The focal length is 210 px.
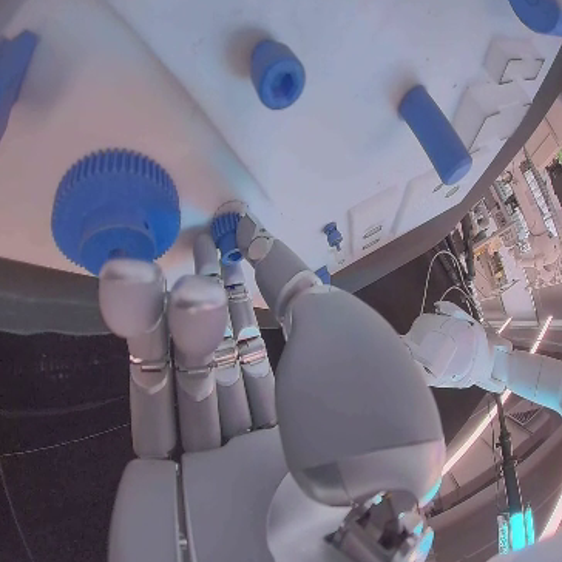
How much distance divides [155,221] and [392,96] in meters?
0.116

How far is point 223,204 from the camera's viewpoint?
116mm

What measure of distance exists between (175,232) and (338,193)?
113mm

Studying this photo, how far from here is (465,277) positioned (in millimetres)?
587

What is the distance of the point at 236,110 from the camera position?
0.066 metres

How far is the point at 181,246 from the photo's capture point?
13.2 centimetres

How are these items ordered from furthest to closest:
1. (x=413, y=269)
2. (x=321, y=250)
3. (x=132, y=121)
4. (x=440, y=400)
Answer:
(x=440, y=400)
(x=413, y=269)
(x=321, y=250)
(x=132, y=121)

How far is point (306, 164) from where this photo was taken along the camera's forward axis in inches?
4.15

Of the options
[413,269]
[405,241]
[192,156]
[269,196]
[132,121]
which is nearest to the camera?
[132,121]

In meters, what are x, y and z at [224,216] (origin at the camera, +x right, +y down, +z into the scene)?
(-0.034, -0.031, 0.121)

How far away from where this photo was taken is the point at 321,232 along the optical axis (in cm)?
19.7

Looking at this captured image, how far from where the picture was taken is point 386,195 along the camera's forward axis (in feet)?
0.572

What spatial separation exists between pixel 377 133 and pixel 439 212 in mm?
270

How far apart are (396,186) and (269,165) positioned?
135mm

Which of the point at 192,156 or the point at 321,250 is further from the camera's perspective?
the point at 321,250

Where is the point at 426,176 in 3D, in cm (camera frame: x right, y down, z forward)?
(13.9, -8.4, 16.4)

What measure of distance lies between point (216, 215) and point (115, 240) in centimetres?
6.2

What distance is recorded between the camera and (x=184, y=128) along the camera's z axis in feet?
0.228

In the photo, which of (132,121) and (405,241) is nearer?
(132,121)

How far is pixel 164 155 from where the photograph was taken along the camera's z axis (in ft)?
0.245

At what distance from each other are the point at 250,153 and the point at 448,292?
87.2 centimetres

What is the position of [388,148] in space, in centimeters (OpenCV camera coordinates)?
(6.8, -7.0, 11.5)

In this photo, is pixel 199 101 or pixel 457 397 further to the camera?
pixel 457 397
